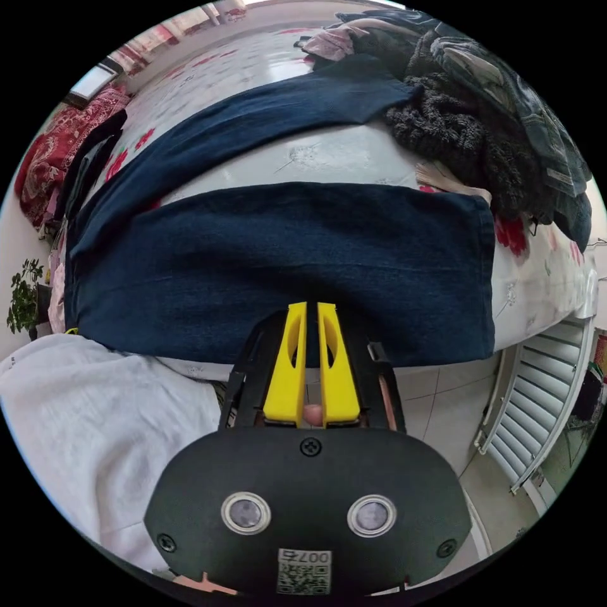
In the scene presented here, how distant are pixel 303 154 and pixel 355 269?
0.554ft

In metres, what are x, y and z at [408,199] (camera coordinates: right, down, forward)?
(0.119, -0.126, 0.159)

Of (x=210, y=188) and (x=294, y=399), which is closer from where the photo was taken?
(x=294, y=399)

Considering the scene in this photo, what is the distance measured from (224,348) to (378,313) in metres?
0.169

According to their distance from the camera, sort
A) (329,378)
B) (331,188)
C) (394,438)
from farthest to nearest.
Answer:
(331,188) > (329,378) > (394,438)

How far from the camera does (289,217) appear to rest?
0.173 metres

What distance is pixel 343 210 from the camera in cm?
16.7

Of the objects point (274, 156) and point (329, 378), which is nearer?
point (329, 378)

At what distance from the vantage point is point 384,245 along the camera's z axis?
16.8 centimetres

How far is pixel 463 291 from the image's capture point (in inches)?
6.42

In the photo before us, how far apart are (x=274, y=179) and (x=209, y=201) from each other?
0.276ft

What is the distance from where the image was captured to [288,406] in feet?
0.201

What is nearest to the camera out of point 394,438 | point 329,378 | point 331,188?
point 394,438

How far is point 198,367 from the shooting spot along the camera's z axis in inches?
8.16

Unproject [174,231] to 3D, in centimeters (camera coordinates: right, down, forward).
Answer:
(-16.4, -9.8, 17.5)

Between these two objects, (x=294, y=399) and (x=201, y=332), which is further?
(x=201, y=332)

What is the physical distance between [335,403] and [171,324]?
222 mm

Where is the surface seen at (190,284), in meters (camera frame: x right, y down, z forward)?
(-0.137, -0.030, 0.184)

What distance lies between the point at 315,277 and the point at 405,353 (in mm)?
130

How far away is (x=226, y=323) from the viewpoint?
7.17 inches

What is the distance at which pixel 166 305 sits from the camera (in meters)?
0.186

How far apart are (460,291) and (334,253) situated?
161mm

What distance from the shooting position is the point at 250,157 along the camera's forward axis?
184 millimetres
